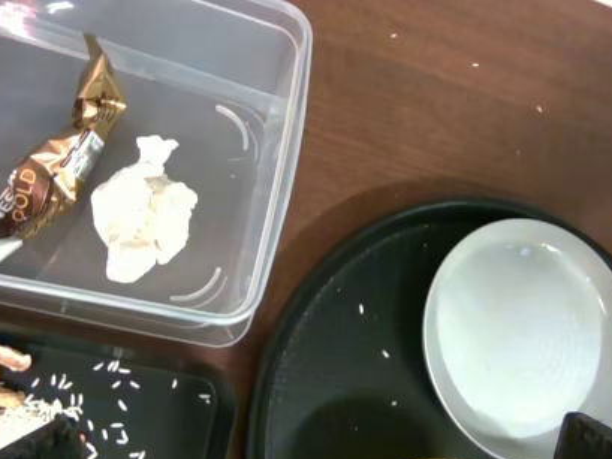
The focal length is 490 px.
Ignoring left-right and up-down, how far ahead of the fingers along the tool axis is the wrapper seen at [48, 177]? A rough figure will do. Answer: Estimated 0.22 m.
Ignoring left-right and up-down, how far ahead of the fingers along the tool axis is the black tray seen at [347, 416]? A rough figure will do. Answer: Estimated 0.19 m.
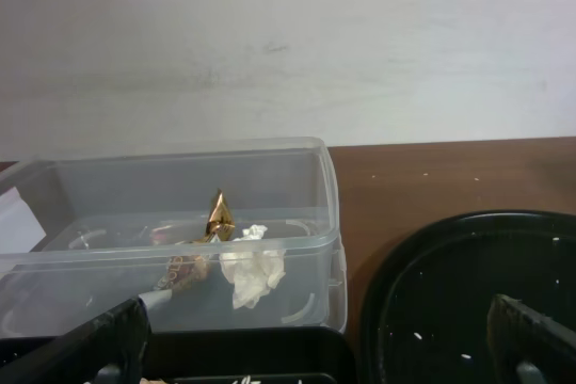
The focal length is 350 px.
Ignoring left-right and up-down, how far ahead of the fingers along the tool axis is the gold wrapper seen at [219, 223]? A rough figure will do. Answer: Estimated 0.25 m.
Ignoring left-right and up-down, how far ahead of the fingers along the tool axis is the black tray seen at [572, 265]? A rough figure will do. Answer: Estimated 0.21 m.
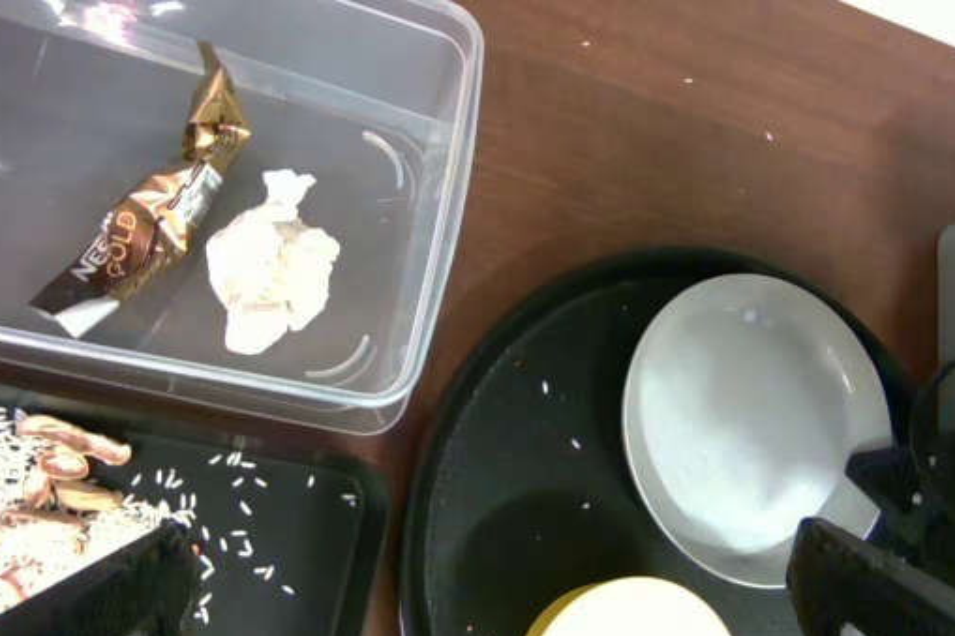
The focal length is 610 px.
Ignoring left-right and up-down, how far ahead of the fingers along the tool axis is the black tray seen at [528, 522]? A rough figure will do. Answer: Estimated 0.19 m.
Ignoring left-right and up-down, how far ahead of the fingers along the tool axis is the gold wrapper? A rough figure will do. Answer: Estimated 0.22 m.
